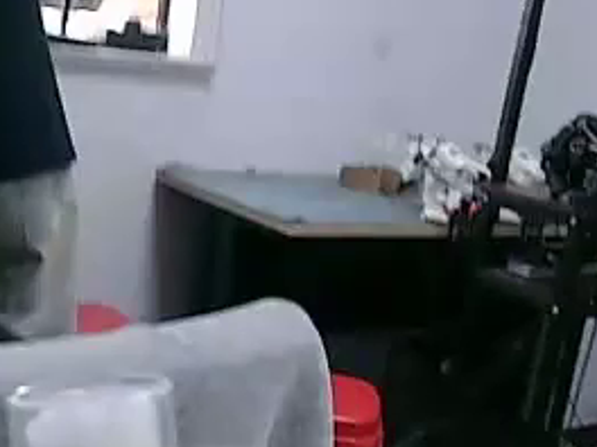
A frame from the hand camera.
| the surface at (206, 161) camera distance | 2.4 m |
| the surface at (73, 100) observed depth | 2.2 m |
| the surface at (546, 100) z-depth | 2.8 m |
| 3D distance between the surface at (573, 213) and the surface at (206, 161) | 0.9 m |
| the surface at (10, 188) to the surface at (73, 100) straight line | 1.1 m |
